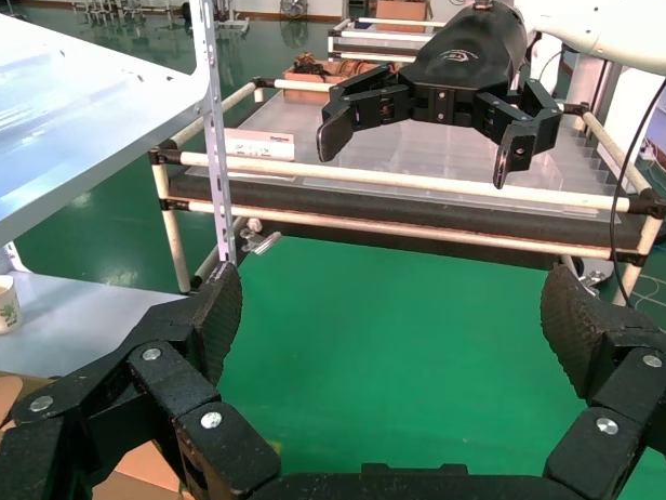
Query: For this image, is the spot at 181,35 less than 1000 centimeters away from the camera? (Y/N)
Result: Y
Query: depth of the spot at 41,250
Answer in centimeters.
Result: Roughly 223.5 centimeters
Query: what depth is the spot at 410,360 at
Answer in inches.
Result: Roughly 23.7 inches
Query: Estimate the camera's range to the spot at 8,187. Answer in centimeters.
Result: Roughly 39.5 centimeters
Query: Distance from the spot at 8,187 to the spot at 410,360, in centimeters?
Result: Roughly 45.7 centimeters
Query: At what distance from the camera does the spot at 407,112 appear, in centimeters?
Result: Roughly 32.3 centimeters
